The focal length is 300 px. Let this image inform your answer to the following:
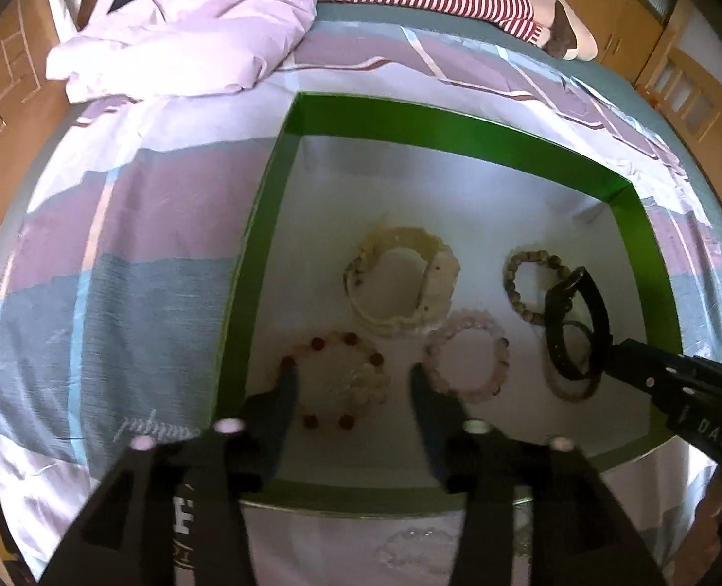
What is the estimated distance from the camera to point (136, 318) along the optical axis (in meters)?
0.159

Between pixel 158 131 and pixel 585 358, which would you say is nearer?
pixel 585 358

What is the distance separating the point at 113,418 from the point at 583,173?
37.5cm

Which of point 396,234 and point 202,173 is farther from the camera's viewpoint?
point 202,173

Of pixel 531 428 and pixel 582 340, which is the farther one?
pixel 582 340

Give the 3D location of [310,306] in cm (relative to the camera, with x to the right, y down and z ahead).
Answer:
(-2.9, 0.8, 17.4)

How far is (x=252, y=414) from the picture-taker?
0.081 metres

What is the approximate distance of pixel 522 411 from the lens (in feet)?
0.527

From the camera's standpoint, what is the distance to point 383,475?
0.467 ft

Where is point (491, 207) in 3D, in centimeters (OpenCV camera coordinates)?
(10.5, -6.8, 21.7)

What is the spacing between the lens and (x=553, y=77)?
380 mm

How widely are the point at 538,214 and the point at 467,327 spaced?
0.435 feet

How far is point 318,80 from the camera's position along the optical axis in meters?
0.277

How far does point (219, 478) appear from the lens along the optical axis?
55 mm

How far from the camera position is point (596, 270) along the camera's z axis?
0.682 feet

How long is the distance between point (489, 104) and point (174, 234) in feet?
1.213

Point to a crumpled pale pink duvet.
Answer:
[183,39]

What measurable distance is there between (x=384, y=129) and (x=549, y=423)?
0.223 metres
